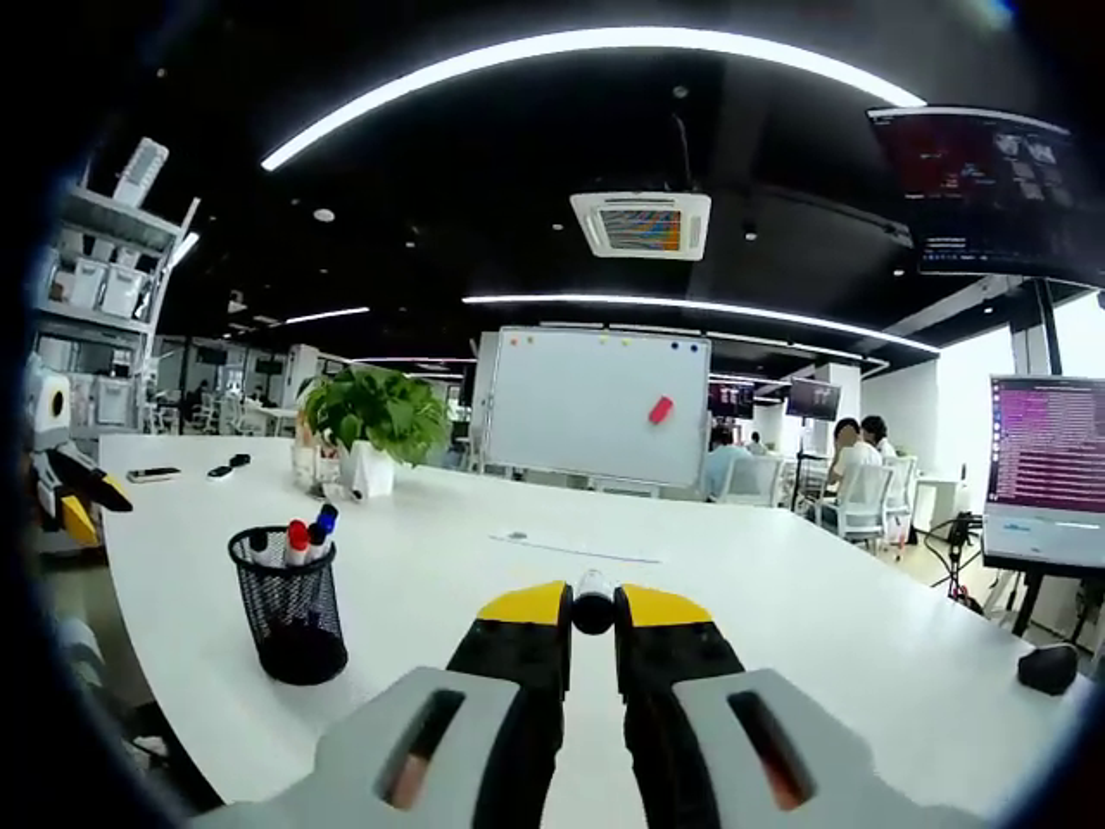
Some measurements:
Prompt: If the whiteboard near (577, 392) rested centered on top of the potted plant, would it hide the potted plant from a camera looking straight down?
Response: Yes

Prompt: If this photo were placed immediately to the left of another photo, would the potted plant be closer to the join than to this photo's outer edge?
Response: No

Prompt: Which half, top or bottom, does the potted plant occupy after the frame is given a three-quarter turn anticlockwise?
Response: Top

